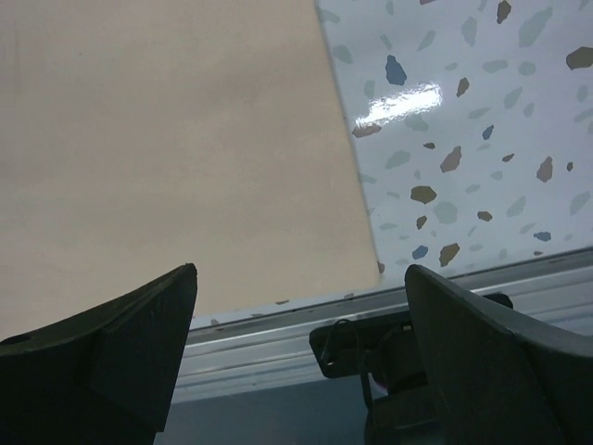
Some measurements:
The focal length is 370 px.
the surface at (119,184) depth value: 30 cm
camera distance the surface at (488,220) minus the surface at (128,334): 22 cm
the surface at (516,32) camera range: 24 cm
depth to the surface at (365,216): 31 cm
